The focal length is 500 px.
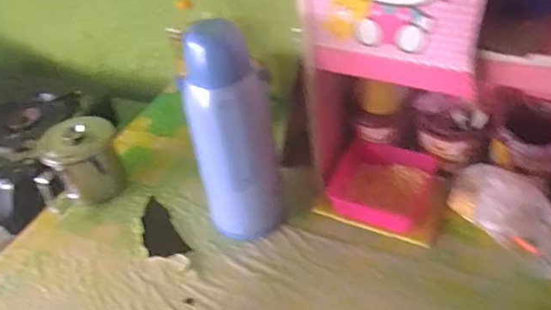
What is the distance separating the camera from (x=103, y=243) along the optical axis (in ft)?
3.032

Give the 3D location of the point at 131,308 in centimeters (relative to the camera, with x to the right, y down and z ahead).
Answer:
(-22.8, 24.5, 82.3)

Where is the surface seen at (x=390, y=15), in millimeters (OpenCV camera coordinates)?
(153, -184, 643)

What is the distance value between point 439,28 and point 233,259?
1.661ft

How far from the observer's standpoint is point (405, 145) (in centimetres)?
93.7

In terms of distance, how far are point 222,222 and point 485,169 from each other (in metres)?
0.454

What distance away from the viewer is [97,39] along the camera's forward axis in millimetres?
1372

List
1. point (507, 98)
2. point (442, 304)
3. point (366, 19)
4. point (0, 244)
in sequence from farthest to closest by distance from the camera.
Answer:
point (0, 244) > point (507, 98) > point (442, 304) > point (366, 19)

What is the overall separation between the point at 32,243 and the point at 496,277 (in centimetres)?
80.9

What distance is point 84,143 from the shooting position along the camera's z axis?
0.947m

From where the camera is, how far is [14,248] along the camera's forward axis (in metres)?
0.947

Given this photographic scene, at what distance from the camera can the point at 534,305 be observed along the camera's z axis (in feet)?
2.412

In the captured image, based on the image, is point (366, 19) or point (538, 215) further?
point (538, 215)

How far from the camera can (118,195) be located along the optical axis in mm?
1025

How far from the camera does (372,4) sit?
2.110 feet

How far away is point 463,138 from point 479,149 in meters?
0.052

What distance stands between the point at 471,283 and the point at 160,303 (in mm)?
491

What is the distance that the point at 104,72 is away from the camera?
1.439 m

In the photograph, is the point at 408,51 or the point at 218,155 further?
the point at 218,155

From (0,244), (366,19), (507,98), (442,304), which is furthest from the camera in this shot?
(0,244)

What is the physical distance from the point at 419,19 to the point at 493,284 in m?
0.425

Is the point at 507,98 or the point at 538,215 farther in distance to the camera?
the point at 507,98

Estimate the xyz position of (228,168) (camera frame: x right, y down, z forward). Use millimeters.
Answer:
(-76, 22, 818)
